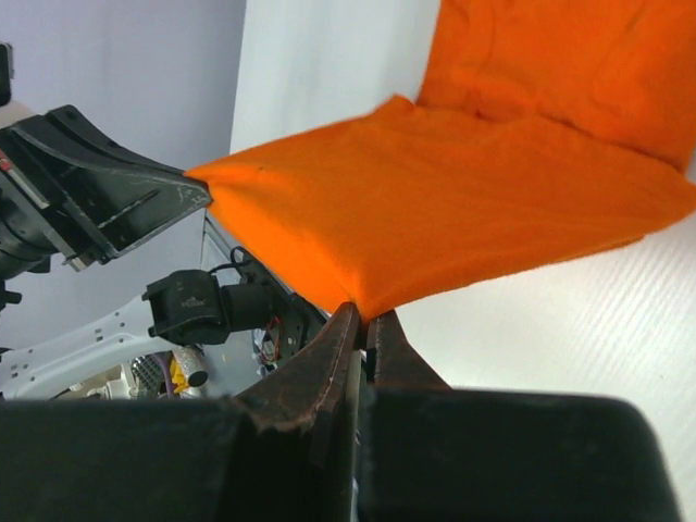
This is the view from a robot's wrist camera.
Of the spot at [427, 281] and the spot at [30, 246], the more remote from the camera is the spot at [30, 246].
The spot at [585, 72] appears at a camera distance of 25.9 centimetres.
The depth of the spot at [501, 331] is 32.9 centimetres.
